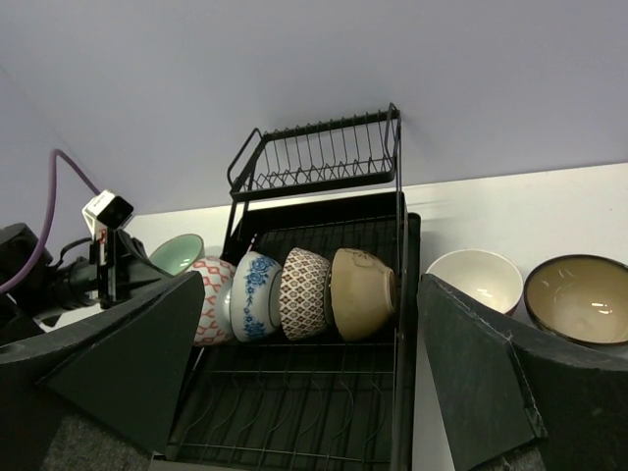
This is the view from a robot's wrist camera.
Input: Compute the norm of the vector from the point at (254, 78) to the point at (461, 380). In meters, please. Number only.
Output: 0.688
Input: Work out how far the point at (96, 210) is from the point at (597, 202). In meters, please. Number only.
Output: 0.713
Input: How much further away from here is the point at (254, 78) than the point at (597, 202) (meters)? Number only.
Output: 0.101
Input: Looking at this photo, is the point at (124, 254) or the point at (461, 380) farther from where the picture was taken?
Output: point at (124, 254)
Input: Give me the depth of the point at (96, 210). In meters, please. Number only.
Output: 0.473
Input: closer one? the point at (8, 239) / the point at (523, 235)
Output: point at (8, 239)
